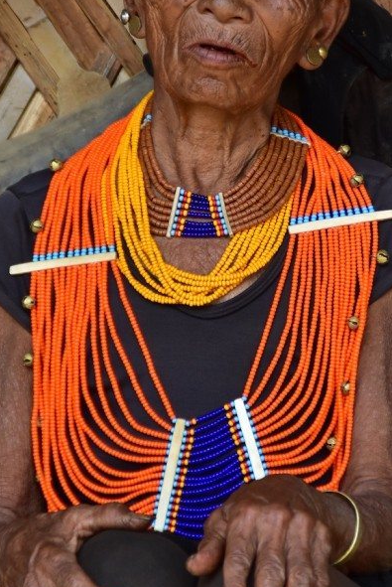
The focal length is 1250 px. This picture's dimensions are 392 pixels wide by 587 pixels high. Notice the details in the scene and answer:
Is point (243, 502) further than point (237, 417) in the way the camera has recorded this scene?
No

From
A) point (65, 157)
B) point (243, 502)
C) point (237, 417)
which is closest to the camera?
point (243, 502)

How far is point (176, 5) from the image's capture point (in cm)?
217

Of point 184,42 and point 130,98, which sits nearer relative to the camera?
point 184,42

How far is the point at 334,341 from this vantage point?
83.5 inches

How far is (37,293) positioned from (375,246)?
590 mm

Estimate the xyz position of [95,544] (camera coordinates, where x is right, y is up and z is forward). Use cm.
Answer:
(-14, -35, 177)

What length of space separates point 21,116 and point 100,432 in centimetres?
114

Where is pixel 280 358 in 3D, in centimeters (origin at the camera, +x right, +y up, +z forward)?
(14, -11, 214)

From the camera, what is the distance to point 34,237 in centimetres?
224

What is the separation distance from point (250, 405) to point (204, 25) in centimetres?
65

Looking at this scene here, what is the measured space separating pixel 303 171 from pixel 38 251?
51cm

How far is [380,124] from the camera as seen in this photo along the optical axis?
2736 mm

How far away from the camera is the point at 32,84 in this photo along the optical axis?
302cm

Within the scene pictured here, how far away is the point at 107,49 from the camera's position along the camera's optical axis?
3.02m

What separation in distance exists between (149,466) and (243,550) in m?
0.43

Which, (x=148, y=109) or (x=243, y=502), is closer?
(x=243, y=502)

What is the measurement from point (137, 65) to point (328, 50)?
0.56m

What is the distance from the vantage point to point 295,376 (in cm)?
210

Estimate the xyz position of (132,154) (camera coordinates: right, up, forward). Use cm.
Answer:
(-12, 26, 230)

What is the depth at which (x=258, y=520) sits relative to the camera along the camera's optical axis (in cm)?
170

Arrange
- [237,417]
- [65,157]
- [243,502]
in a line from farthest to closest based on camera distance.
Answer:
[65,157], [237,417], [243,502]

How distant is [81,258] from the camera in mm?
2194
